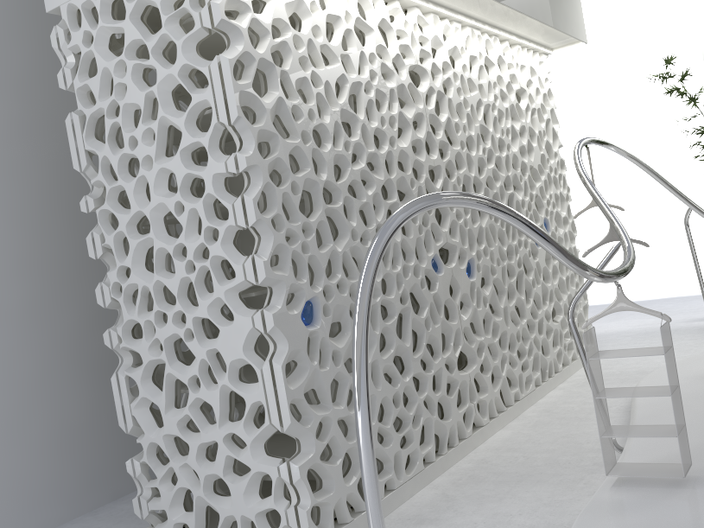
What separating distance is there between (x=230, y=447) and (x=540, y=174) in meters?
4.50

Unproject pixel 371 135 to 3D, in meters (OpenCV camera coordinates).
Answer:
(0.11, -0.78, 4.67)

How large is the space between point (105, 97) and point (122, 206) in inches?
23.6

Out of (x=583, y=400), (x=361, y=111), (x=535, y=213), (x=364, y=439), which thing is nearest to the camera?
(x=364, y=439)

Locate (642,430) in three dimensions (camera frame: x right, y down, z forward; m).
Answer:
(1.40, 0.81, 3.74)

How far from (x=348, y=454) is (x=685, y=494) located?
1647mm

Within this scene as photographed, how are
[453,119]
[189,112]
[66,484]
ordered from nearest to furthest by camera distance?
[189,112] → [66,484] → [453,119]

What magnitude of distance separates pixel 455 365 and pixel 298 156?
1.97 meters

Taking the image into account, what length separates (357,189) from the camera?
178 inches

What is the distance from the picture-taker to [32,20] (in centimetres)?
542

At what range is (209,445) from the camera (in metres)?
4.05

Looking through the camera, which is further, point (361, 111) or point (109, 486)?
point (109, 486)

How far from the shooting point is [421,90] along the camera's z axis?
212 inches

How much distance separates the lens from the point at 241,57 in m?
3.78

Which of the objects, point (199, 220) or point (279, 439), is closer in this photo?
point (199, 220)

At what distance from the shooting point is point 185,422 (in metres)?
4.11

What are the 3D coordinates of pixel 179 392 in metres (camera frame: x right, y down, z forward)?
(-0.95, 0.71, 4.19)

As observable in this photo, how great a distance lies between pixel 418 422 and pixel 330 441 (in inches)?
36.4

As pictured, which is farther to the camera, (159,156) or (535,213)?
(535,213)

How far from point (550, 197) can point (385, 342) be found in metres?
3.35

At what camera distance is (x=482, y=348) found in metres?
5.66

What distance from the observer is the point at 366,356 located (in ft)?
8.83

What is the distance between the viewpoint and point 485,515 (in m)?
4.04
